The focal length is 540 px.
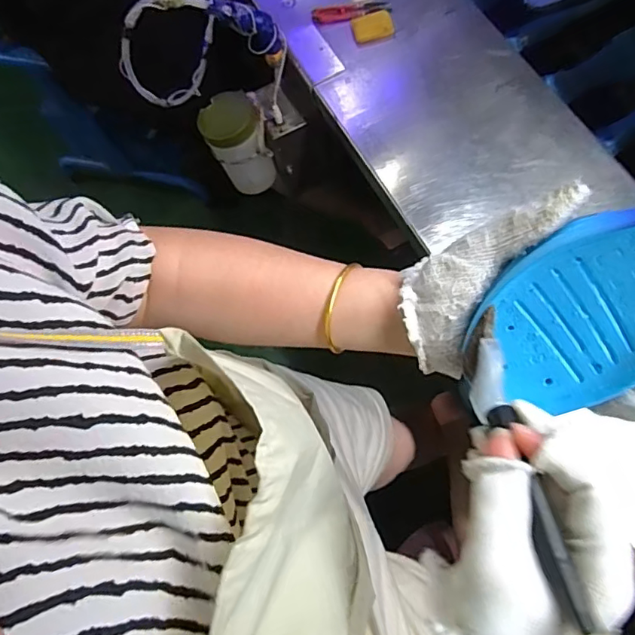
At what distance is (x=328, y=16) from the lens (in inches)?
25.94

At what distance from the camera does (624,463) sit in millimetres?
463

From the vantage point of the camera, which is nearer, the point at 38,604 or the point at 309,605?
the point at 38,604

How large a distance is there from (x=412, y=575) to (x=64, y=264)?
46.3 cm

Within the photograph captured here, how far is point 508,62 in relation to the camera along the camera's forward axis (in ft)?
2.01

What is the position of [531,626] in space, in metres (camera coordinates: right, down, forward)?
(0.087, 0.123, 0.223)

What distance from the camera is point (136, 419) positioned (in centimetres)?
22.3

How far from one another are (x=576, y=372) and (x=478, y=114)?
0.41m

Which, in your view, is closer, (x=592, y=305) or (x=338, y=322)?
(x=592, y=305)

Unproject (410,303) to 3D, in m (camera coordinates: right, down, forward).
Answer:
(0.057, -0.009, 0.319)

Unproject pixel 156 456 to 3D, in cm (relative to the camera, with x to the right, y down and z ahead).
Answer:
(-6.3, 5.4, 22.3)

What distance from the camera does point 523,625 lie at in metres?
0.22

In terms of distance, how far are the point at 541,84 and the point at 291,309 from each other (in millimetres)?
466

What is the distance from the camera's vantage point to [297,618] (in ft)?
0.84

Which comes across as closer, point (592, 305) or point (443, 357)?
point (592, 305)

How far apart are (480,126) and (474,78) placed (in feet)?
0.23

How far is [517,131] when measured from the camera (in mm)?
581

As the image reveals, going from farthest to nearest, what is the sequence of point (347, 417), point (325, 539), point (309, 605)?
point (347, 417) → point (325, 539) → point (309, 605)

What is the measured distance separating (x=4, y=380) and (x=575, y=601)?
227 mm

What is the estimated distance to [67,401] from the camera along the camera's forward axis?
0.21 meters

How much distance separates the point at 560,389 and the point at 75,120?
49.66 inches

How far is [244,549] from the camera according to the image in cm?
21.8

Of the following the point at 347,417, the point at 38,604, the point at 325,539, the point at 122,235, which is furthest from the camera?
the point at 347,417
